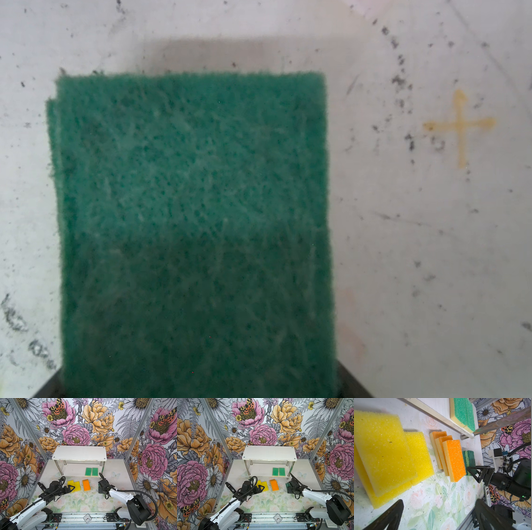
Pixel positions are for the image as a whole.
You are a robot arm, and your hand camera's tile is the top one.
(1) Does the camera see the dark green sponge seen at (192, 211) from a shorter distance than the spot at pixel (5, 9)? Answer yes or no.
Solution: Yes
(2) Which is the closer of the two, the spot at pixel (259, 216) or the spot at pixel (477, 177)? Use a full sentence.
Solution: Between the spot at pixel (259, 216) and the spot at pixel (477, 177), the one that comes first in depth is the spot at pixel (259, 216).
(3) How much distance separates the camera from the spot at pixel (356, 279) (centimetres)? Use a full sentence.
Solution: The distance from the camera to the spot at pixel (356, 279) is 12.8 centimetres.
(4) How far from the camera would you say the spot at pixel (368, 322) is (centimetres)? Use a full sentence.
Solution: The photo places the spot at pixel (368, 322) at a depth of 12.9 centimetres.
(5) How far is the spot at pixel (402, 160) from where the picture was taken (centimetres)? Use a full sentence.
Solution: The distance from the camera to the spot at pixel (402, 160) is 13.1 centimetres.
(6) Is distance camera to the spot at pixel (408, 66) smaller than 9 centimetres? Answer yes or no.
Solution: No
